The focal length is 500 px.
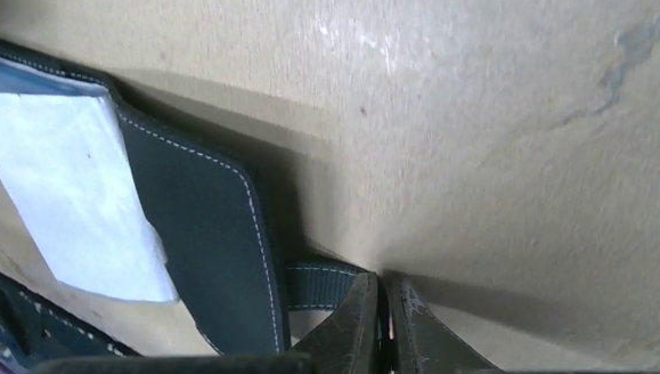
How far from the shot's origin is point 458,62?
0.338 feet

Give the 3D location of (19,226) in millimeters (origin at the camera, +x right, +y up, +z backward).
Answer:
(-173, -23, -301)

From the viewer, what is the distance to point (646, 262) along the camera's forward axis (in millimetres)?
101

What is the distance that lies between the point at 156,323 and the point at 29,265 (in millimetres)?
115

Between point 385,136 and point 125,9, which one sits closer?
point 385,136

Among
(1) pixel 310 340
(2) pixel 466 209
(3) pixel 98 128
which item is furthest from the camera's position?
(3) pixel 98 128

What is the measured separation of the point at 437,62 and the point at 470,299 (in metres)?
0.069

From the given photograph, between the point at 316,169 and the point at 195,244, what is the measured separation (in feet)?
0.184

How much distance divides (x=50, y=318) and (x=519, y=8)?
367mm

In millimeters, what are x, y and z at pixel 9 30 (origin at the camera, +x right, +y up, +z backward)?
(-114, 56, -195)

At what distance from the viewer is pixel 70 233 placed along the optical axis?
21.5cm

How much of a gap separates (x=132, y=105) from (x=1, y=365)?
44.7 cm

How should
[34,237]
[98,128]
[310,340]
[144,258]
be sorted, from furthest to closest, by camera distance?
[34,237], [144,258], [98,128], [310,340]

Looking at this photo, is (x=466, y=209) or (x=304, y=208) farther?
(x=304, y=208)

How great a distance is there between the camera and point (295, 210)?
15.9 centimetres

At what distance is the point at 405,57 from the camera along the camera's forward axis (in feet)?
0.361

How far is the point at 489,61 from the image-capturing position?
99mm

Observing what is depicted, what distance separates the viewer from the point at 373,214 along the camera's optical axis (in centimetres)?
14.1

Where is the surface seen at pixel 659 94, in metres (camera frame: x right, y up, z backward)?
(0.060, 0.017, -0.084)

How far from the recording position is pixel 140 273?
0.696 feet

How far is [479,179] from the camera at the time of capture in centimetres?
11.5

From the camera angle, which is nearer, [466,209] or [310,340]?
[310,340]

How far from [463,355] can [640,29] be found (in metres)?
0.065
